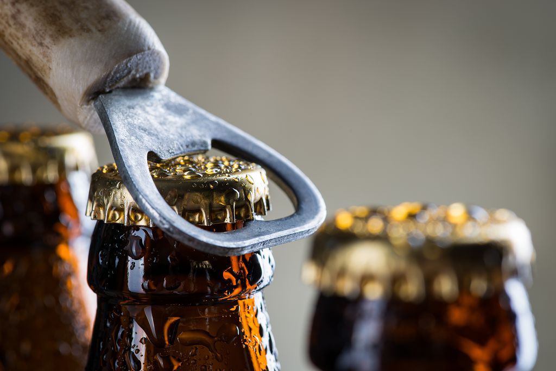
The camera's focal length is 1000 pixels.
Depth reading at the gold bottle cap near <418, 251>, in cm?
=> 13.9
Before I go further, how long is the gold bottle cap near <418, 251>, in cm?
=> 3.1
